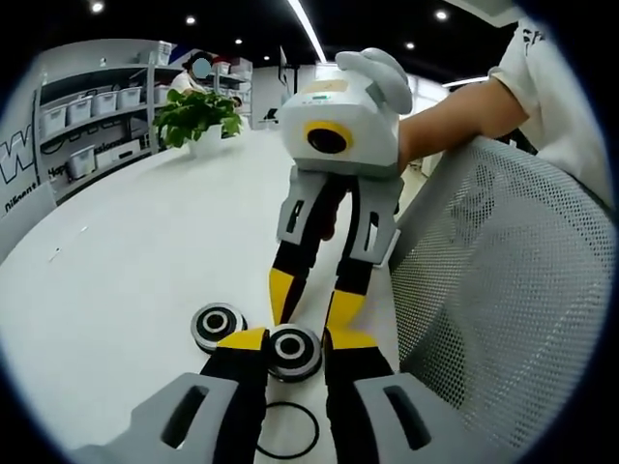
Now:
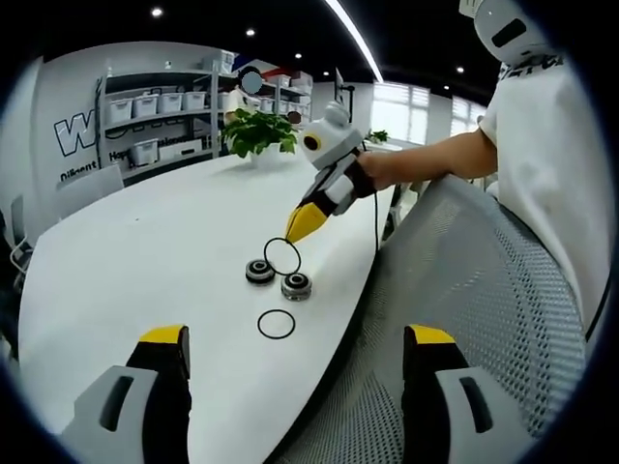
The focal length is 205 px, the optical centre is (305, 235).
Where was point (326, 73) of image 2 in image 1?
[266, 58]
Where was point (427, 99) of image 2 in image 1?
hidden
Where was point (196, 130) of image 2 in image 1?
[134, 130]
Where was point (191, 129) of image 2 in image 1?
[129, 129]
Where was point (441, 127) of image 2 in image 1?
hidden
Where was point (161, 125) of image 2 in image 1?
[97, 130]
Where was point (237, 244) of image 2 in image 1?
[173, 273]
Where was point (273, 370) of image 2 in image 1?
out of view
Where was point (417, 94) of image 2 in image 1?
hidden
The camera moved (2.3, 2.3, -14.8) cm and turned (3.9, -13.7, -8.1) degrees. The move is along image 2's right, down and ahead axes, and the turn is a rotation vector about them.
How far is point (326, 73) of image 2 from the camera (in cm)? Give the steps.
Match in image 1: (266, 58)
Lens distortion: too large to triangulate
Estimated depth ≈ 432.0 cm
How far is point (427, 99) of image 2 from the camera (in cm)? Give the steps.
Match in image 1: hidden, so can't triangulate
Estimated depth ≈ 381.1 cm
